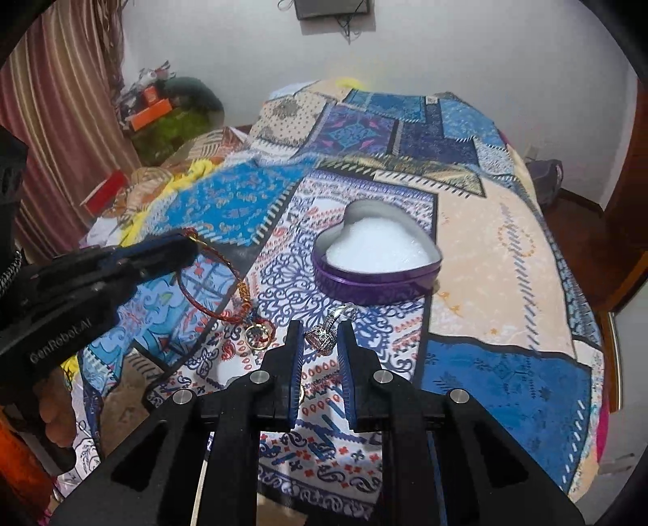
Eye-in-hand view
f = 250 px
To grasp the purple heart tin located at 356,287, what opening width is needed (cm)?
approximately 9.7 cm

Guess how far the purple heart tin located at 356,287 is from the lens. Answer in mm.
approximately 174 mm

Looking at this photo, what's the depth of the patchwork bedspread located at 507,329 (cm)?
approximately 15.1 cm

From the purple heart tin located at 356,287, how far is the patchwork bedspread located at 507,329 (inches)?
approximately 5.1 in

